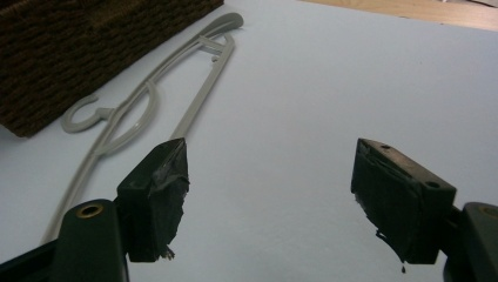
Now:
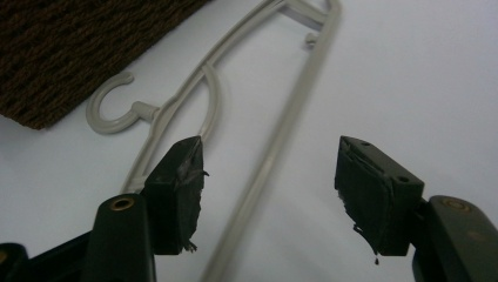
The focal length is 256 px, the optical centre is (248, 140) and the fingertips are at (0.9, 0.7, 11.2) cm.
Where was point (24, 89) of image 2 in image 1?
[17, 103]
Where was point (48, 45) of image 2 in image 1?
[38, 72]
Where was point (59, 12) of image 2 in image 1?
[47, 51]
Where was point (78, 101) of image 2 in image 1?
[55, 115]
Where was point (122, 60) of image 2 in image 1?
[89, 87]
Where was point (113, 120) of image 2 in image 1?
[81, 122]
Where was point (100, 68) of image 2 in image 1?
[73, 91]
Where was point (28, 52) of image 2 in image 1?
[24, 76]
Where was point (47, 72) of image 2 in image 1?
[35, 91]
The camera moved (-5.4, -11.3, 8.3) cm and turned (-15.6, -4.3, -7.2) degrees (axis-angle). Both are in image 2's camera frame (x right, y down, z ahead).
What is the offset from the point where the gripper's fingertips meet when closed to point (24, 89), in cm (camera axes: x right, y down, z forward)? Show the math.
In image 1: (17, 103)
Lens distortion: small
Corrected for the turn = (17, 103) rotated by (15.6, 4.3, 7.2) degrees = (41, 3)
Parallax in y = 3 - 89 = -86 px
Pixels from centre = 3 - 140 = -137 px
Depth = (focal length * move down - pixels from centre * move ahead) / parallax = (256 * (-11.3) - (-137) * 8.3) / (-86) = (-2892.8 - (-1137.1)) / (-86) = -1755.7 / (-86) = 20.4 cm
Right of the camera ~ -18.1 cm
Down from the camera ~ -4.1 cm
Offset = (right, down, depth) - fingertips = (-18.1, -4.1, 20.4) - (0.9, 0.7, 11.2) = (-19.0, -4.8, 9.2) cm
Between the fingers? no
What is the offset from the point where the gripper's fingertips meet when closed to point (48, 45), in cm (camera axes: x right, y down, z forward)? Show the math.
In image 1: (38, 72)
Lens distortion: small
Corrected for the turn = (38, 72) rotated by (15.6, 4.3, 7.2) degrees = (59, -32)
Parallax in y = -32 - 45 = -77 px
Pixels from centre = -32 - 140 = -172 px
Depth = (focal length * move down - pixels from centre * move ahead) / parallax = (256 * (-11.3) - (-172) * 8.3) / (-77) = (-2892.8 - (-1427.6)) / (-77) = -1465.2 / (-77) = 19.0 cm
Right of the camera ~ -15.0 cm
Down from the camera ~ -7.2 cm
Offset = (right, down, depth) - fingertips = (-15.0, -7.2, 19.0) - (0.9, 0.7, 11.2) = (-15.9, -7.9, 7.8) cm
Between the fingers? no
